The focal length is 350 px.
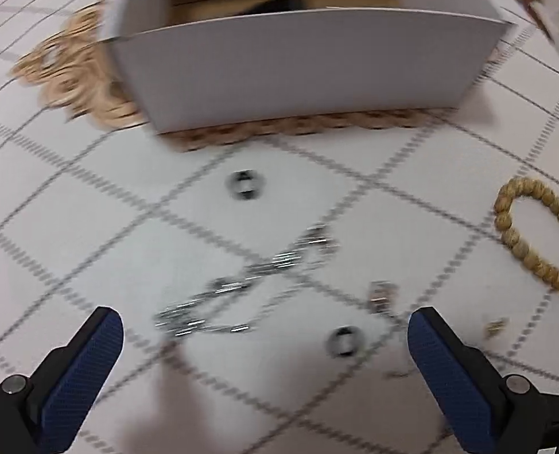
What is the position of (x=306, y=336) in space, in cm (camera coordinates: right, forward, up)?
(1.2, 14.7, -4.7)

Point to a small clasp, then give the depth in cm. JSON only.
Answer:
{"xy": [380, 295], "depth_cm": 15.3}

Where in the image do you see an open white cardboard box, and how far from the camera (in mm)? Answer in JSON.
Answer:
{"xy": [302, 70], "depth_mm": 147}

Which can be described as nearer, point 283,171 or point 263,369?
point 263,369

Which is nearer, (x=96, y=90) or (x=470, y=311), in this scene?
(x=470, y=311)

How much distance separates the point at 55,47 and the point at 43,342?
214 mm

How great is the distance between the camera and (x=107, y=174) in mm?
170

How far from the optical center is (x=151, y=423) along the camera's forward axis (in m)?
0.133

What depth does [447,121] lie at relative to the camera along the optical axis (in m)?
0.183

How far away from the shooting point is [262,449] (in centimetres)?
13.1

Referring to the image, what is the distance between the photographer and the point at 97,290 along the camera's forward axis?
15.1 centimetres

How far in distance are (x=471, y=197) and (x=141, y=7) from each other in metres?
0.204

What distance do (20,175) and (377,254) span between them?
206 mm

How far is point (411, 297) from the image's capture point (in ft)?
0.500

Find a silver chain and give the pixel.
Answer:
(285, 260)

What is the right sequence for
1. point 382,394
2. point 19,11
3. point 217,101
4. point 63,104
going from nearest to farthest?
point 382,394
point 217,101
point 63,104
point 19,11

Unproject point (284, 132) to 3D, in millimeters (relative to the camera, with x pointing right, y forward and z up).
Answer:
(3, 178, 49)

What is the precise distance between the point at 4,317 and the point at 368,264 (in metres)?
0.192

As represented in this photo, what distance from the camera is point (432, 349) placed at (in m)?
0.093

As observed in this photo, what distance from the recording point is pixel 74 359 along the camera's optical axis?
7.6cm
